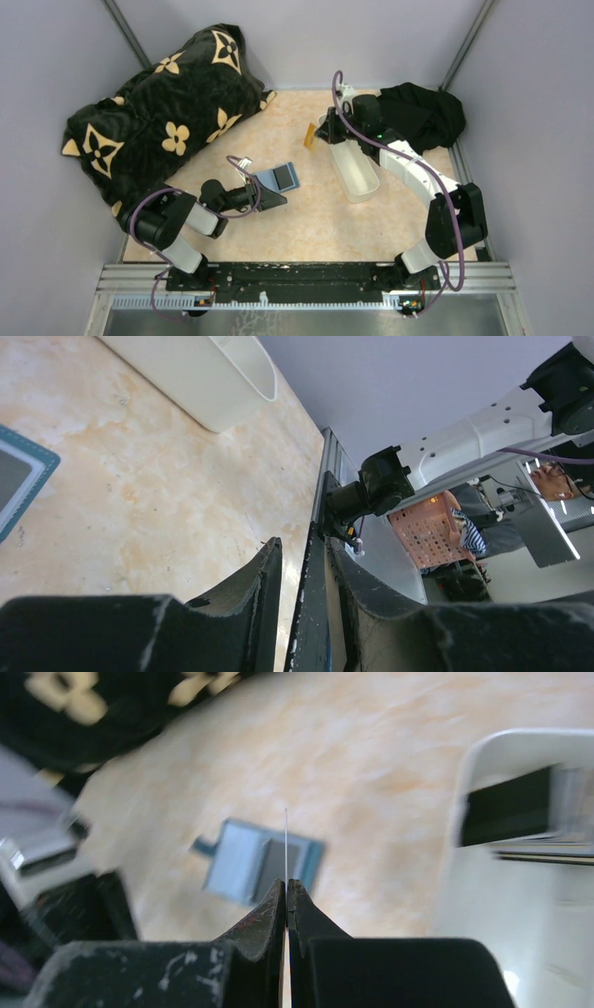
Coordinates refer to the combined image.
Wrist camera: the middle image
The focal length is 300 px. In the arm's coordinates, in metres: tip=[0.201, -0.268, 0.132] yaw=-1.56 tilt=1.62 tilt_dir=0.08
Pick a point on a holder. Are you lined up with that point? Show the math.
Holder: pixel (21, 479)
Spot straight below the gripper: (158, 614)
Offset right in the image ≈ -0.107 m
Offset up in the image ≈ 0.027 m
Image right, in the arm's axes = (cos(yaw), sin(yaw)) = (cos(-1.56), sin(-1.56)) = (0.011, -1.000)
Image up, in the arm's axes = (-sin(yaw), cos(yaw)) = (1.000, 0.011)
Move = offset right × image right + offset up × image up = -0.107 × (0.011, -1.000) + 0.027 × (1.000, 0.011) = (0.026, 0.107) m
Goal = tip + move = (0.201, -0.268) + (0.026, 0.107) = (0.227, -0.161) m
Distance to move = √(0.026² + 0.107²) = 0.110 m
Lined up (within 0.02 m)? 0.110 ≥ 0.02, so no
